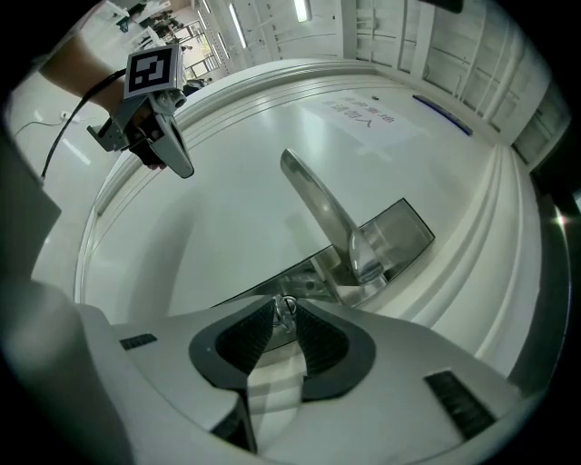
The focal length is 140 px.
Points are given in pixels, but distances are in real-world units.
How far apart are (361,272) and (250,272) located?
122 millimetres

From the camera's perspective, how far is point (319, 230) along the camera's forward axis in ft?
0.534

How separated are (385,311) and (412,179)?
0.203m

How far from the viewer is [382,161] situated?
0.191m

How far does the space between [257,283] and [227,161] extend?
0.246 meters

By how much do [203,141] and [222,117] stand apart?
0.148 meters

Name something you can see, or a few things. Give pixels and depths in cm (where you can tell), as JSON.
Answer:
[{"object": "small key", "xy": [286, 306]}, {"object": "metal lock plate", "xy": [404, 228], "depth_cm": 14.0}]

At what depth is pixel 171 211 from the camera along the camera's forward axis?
0.745 ft

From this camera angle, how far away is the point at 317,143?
0.229 metres

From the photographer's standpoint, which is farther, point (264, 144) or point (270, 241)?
point (264, 144)

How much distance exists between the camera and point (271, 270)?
0.153 meters

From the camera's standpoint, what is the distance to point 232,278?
15.6cm

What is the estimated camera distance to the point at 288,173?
0.404 ft

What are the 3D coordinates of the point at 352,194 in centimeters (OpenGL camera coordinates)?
(8.7, 4.9, -17.4)

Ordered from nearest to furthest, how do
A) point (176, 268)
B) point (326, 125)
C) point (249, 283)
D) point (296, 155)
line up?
point (296, 155), point (249, 283), point (176, 268), point (326, 125)

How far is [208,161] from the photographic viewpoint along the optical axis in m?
0.267

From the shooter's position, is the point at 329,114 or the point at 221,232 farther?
the point at 329,114

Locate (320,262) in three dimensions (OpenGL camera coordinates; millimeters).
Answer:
(34, -34, -142)
